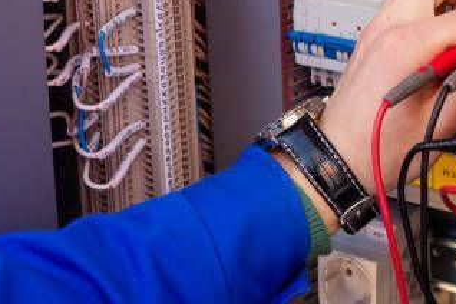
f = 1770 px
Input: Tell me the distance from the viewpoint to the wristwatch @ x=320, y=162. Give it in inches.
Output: ~30.9 in
